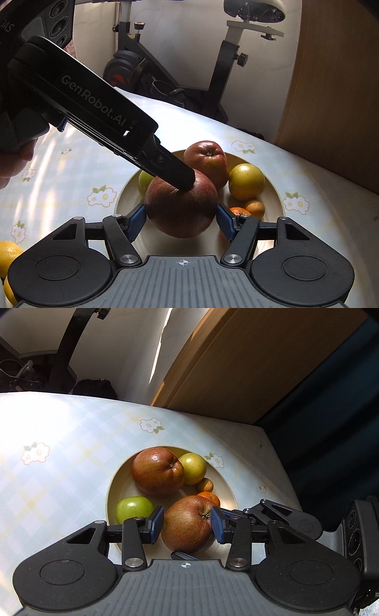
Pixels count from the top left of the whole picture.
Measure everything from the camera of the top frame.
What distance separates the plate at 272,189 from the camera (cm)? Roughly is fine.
20 centimeters.
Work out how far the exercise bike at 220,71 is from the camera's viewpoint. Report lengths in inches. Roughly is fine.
23 inches.
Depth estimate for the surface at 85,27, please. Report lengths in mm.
764 millimeters.
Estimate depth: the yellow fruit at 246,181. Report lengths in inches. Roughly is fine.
8 inches.
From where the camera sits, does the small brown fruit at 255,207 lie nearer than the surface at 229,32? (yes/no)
Yes.
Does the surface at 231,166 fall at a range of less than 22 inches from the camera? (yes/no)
Yes.
